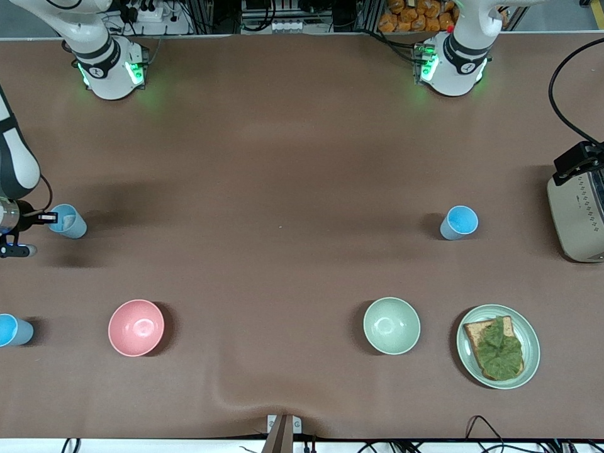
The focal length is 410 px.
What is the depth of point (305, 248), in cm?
110.2
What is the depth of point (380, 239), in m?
1.102
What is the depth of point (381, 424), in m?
0.948
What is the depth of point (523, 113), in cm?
123.5
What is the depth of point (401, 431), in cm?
94.7
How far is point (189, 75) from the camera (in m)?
1.296
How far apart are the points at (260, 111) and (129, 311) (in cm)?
67.8
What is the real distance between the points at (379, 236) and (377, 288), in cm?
14.0
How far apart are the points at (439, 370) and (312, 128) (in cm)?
73.9
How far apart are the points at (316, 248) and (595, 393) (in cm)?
73.9
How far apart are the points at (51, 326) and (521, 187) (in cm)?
131.6
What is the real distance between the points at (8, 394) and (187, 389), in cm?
43.5
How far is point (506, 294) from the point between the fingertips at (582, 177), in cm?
46.5
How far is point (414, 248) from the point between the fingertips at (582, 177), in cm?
46.6
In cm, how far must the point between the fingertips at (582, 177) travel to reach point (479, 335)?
47.0
